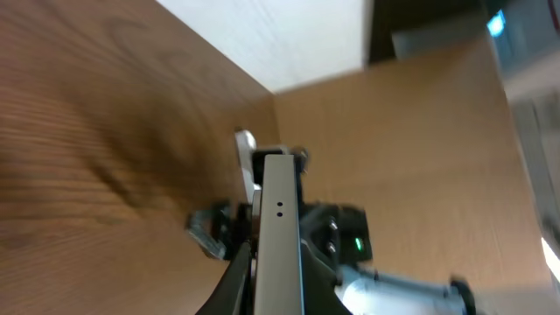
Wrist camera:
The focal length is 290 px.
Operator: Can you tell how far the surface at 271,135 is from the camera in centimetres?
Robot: 101.9cm.
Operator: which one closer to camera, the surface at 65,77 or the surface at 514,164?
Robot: The surface at 65,77.
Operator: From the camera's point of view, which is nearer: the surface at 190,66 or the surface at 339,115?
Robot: The surface at 190,66.
